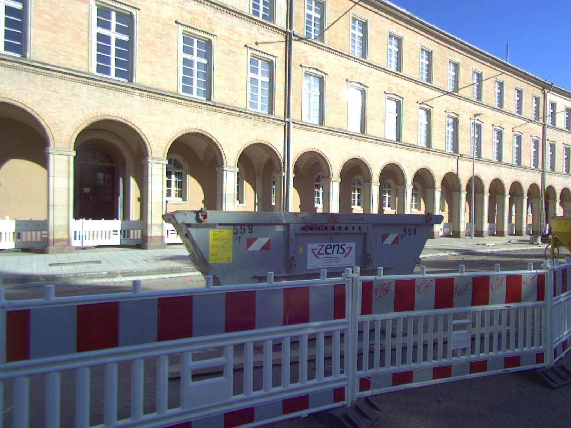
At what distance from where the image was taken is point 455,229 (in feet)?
83.5

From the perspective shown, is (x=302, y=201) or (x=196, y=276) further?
(x=302, y=201)

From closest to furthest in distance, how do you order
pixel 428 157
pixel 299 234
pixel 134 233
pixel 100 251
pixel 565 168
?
pixel 299 234 → pixel 100 251 → pixel 134 233 → pixel 428 157 → pixel 565 168

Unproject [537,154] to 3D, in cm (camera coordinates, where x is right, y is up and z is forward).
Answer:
(2357, 533, 3123)

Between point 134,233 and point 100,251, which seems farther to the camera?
point 134,233

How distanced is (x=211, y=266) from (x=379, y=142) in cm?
1898

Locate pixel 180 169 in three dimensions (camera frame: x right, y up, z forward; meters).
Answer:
(-5.21, 2.15, 18.08)

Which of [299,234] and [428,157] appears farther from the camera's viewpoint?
[428,157]

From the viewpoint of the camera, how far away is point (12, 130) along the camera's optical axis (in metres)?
14.3

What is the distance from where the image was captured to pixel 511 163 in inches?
1133

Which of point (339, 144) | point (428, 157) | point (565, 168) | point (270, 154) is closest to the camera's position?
point (270, 154)

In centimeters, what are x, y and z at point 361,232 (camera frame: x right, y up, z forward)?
(100, -24, 455)

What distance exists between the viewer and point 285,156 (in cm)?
1740

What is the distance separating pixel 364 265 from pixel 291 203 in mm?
16933

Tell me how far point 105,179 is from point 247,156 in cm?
793

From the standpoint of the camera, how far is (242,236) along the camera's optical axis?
3.97 metres

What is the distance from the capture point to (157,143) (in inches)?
558

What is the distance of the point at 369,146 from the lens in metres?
20.5

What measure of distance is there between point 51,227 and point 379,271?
11892 millimetres

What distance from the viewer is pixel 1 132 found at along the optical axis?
14.1 metres

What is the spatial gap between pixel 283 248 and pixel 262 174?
16.5 metres

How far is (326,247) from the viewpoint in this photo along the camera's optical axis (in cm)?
437

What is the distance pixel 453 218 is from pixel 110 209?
22.6 meters
